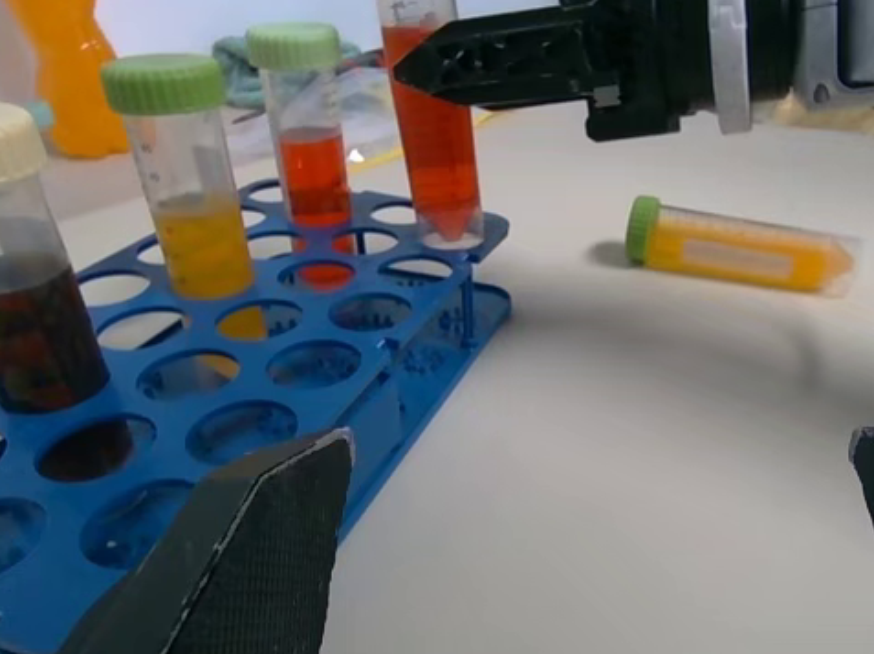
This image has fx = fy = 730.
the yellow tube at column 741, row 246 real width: 3cm.
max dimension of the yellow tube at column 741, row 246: 12cm.
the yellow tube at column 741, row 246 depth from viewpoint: 38cm.
